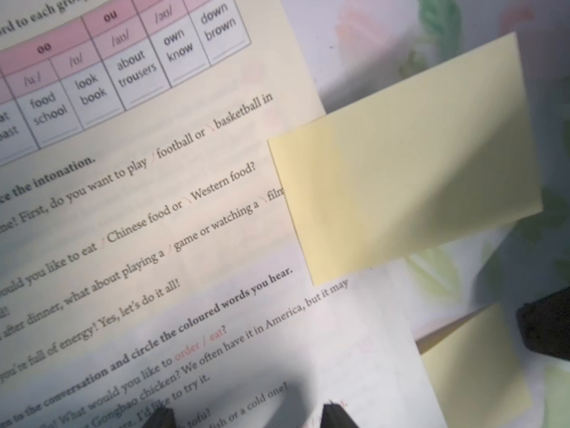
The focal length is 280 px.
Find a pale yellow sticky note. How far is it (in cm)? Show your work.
Position in the image: (410, 170)
Edge pixels: (390, 86), (440, 244)
Size in the image = √((440 - 390)² + (244 - 86)²) = 166 px
True size ≈ 5.7 cm
Distance from the camera = focal length · true size / size in the image = 280 · 5.7 / 166 = 9.6 cm
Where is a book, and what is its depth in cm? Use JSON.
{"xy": [83, 277], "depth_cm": 9.4}
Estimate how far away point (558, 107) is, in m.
0.120
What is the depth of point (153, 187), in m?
0.095
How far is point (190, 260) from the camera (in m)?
0.098
